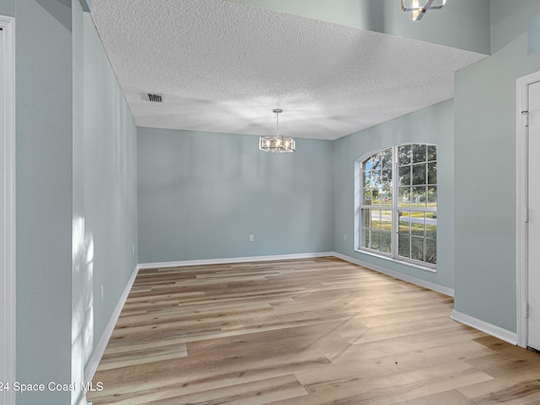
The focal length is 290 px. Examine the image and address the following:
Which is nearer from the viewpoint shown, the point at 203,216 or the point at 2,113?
the point at 2,113

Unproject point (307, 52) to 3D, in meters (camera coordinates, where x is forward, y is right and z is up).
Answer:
(2.53, 0.34, 1.31)

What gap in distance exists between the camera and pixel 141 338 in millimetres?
2565

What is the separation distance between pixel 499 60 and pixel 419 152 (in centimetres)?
190

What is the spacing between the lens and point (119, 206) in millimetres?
3164

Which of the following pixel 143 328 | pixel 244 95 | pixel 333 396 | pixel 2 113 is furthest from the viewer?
pixel 244 95

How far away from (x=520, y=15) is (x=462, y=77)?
60 centimetres

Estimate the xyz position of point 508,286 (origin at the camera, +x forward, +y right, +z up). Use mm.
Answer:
(2430, 2045, -724)

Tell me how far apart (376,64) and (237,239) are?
396 cm

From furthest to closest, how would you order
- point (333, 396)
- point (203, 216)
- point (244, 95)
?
point (203, 216)
point (244, 95)
point (333, 396)

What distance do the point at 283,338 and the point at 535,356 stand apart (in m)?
1.97

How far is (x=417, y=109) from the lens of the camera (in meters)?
4.12

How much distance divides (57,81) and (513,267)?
11.4 feet

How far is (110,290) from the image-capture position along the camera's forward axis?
272cm

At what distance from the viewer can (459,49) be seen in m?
2.48

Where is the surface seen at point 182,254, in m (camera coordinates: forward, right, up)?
(5.41, -1.61, -0.96)

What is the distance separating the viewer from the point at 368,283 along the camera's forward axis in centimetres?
423

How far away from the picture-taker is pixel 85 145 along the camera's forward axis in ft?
6.20

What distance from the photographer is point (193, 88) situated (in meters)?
3.35

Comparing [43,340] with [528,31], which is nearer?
[43,340]

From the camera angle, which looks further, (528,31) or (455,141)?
(455,141)

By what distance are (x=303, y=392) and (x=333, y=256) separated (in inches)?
179

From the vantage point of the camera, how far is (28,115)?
4.87 ft
